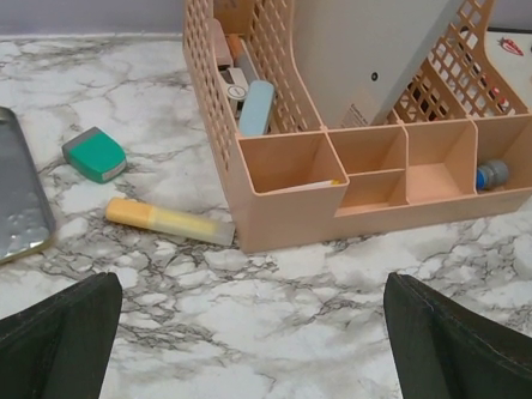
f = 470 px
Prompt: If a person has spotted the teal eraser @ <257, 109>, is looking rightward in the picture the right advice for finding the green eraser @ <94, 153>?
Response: No.

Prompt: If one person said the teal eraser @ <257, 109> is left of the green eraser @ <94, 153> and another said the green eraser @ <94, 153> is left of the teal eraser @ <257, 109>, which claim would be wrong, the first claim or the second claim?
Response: The first claim.

